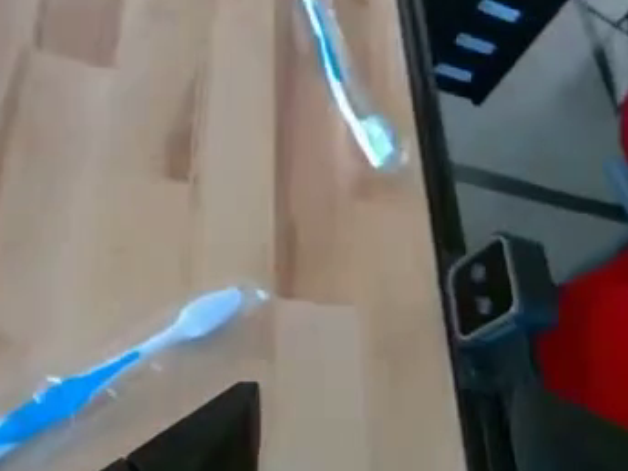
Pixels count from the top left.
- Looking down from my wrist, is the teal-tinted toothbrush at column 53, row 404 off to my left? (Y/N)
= Y
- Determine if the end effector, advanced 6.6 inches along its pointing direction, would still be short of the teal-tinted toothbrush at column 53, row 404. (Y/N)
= N
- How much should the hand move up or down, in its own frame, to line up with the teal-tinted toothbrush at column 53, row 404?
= down 1.9 inches
